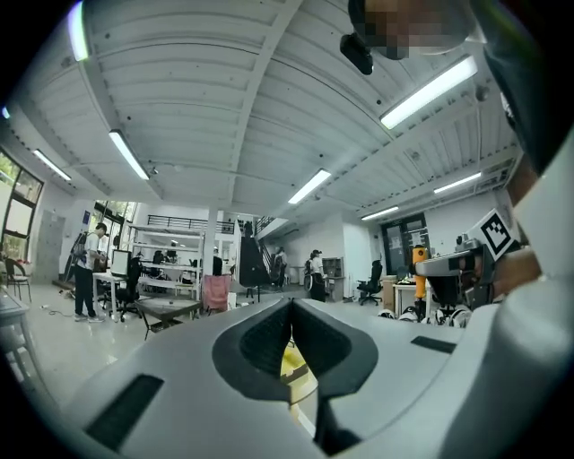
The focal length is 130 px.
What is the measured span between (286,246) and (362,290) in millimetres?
4104

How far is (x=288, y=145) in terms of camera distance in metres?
1.939

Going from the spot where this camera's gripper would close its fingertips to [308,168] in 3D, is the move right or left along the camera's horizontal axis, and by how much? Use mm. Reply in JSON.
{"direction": "right", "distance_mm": 356}

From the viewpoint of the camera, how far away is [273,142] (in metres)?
1.861

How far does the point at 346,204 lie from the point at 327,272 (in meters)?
2.428

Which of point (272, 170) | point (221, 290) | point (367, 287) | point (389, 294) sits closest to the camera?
point (389, 294)

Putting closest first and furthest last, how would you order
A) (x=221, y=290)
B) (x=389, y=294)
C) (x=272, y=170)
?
(x=389, y=294) < (x=272, y=170) < (x=221, y=290)

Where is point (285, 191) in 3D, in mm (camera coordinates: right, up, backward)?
(-113, 1015, -3339)

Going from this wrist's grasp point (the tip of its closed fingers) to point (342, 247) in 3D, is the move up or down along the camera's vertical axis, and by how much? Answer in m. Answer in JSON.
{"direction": "down", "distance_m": 0.475}

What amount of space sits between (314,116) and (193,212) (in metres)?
8.855

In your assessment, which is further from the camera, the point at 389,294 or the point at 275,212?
the point at 275,212

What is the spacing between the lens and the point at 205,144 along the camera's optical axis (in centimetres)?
175.6

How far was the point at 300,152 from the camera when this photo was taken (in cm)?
209.3

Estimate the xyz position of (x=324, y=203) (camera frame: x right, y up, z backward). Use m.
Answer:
(1.039, 0.849, -4.046)

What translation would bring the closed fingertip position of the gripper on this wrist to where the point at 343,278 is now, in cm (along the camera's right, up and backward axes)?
(169.1, -145.2, -398.9)

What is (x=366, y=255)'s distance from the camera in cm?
459.3

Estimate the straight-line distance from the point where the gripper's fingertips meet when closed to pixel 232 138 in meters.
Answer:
2.335

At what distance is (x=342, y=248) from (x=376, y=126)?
11.473 feet

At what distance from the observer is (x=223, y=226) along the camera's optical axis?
8.624 m

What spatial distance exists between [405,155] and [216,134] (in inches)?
127.08

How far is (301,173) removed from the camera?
2650 mm

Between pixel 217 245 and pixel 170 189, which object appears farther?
pixel 217 245

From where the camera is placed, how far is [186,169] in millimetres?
2262

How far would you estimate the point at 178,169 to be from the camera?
1.788 metres

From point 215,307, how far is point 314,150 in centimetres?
376.4

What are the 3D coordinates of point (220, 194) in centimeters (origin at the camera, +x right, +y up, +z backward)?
(-187.0, 100.8, -334.2)
